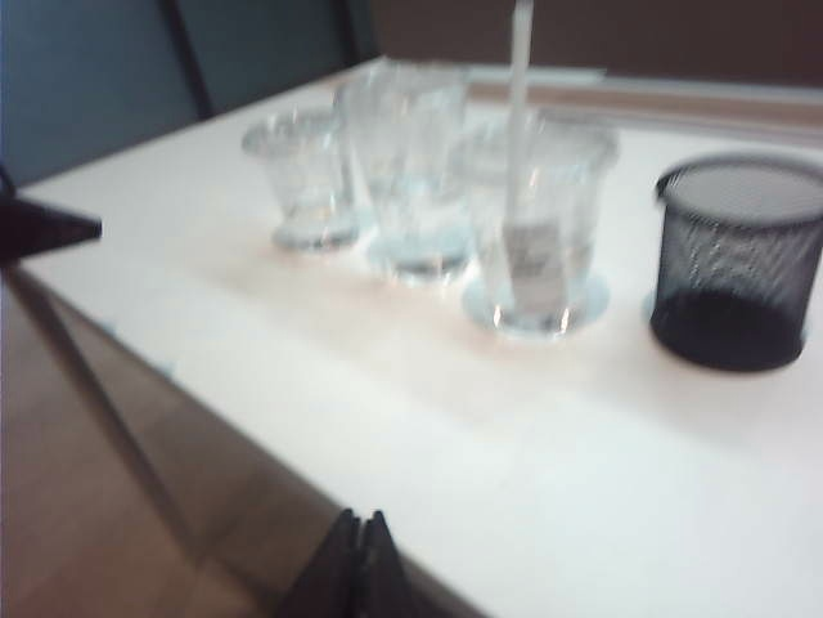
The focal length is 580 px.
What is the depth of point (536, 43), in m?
0.846
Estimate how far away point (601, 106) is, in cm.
75.5
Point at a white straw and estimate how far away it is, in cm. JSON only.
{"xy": [518, 110], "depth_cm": 30.1}
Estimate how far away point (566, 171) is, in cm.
31.3
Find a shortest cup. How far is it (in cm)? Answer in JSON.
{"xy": [298, 148], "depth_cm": 45.1}
